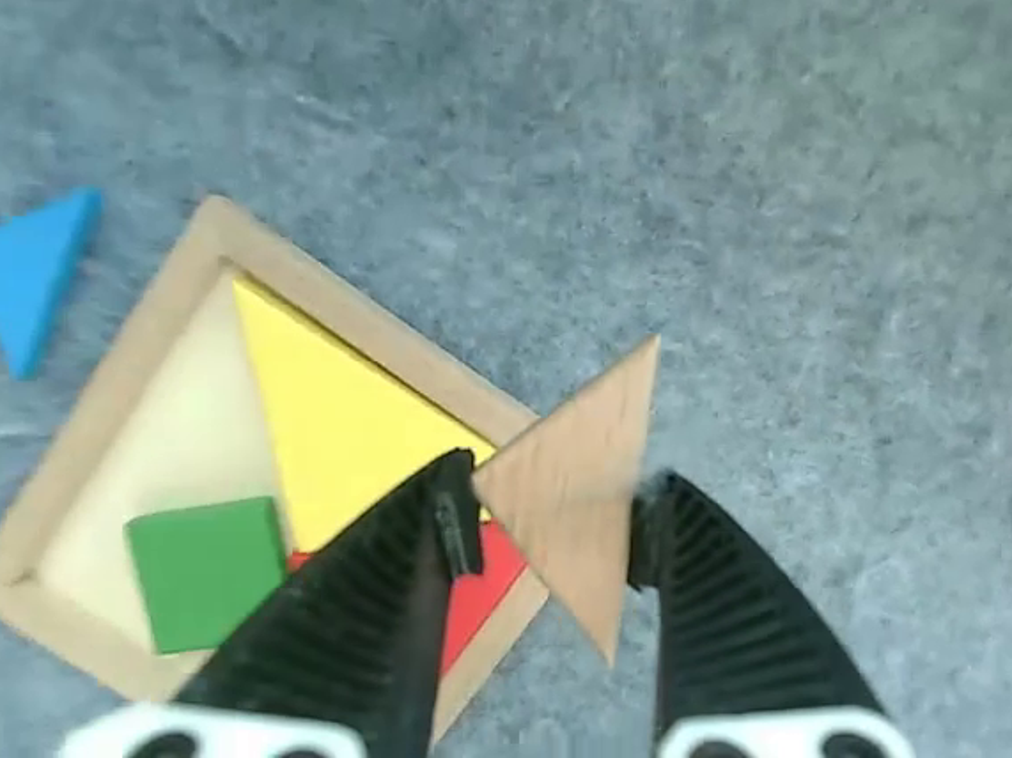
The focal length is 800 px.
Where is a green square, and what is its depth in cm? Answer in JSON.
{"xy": [211, 558], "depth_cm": 19.7}
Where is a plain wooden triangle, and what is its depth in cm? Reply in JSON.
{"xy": [560, 482], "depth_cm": 11.3}
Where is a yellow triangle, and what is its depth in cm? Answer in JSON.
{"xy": [357, 431], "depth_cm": 19.3}
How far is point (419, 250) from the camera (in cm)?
19.4
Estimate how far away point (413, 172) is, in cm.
19.1
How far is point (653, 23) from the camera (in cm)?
18.4
